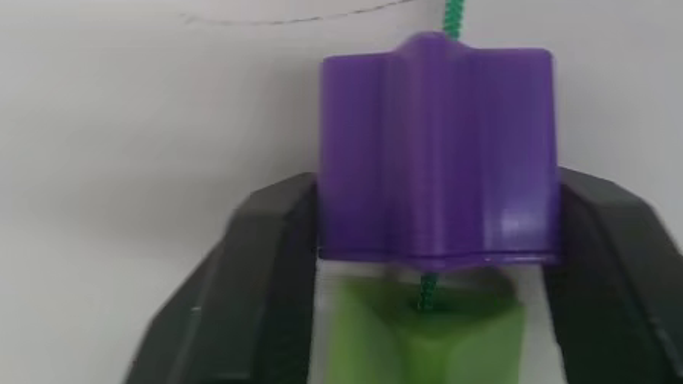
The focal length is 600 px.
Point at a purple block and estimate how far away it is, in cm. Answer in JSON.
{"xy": [438, 180], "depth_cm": 7.8}
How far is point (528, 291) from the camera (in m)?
0.102
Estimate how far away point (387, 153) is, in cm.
8.5
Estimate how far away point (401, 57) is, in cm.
8.3
